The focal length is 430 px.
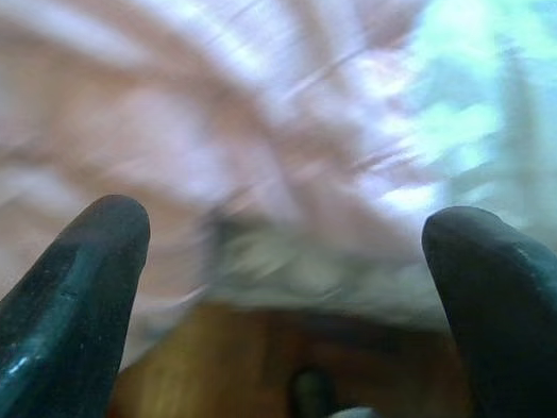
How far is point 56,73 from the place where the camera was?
0.621 ft

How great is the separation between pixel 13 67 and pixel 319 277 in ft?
0.694

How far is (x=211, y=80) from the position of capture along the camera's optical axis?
0.193 metres

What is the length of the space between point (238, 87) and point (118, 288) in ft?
0.454

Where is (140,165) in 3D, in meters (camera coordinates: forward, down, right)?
(0.200, -0.021, -0.066)

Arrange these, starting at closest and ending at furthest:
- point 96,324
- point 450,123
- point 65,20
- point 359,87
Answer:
1. point 96,324
2. point 65,20
3. point 359,87
4. point 450,123

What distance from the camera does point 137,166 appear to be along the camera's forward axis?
20.0cm

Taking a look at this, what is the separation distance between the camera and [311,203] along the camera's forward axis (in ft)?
0.743

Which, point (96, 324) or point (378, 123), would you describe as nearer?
point (96, 324)

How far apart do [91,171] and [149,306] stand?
3.26 inches

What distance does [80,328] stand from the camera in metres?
0.062

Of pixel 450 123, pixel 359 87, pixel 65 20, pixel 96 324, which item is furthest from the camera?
pixel 450 123

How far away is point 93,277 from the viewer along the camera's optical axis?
67 mm

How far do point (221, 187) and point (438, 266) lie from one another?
0.132 meters

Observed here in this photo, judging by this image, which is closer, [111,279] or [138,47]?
[111,279]

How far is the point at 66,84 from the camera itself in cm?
19.1

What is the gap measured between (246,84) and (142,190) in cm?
7.0

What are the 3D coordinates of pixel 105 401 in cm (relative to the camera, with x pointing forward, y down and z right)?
(7.4, 3.4, -3.0)

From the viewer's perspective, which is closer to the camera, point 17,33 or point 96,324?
point 96,324

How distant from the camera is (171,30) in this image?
188mm

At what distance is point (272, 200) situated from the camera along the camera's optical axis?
0.731 ft

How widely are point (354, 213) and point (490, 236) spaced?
0.146 m

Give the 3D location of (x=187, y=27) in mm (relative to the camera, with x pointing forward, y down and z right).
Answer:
(189, -82, -41)
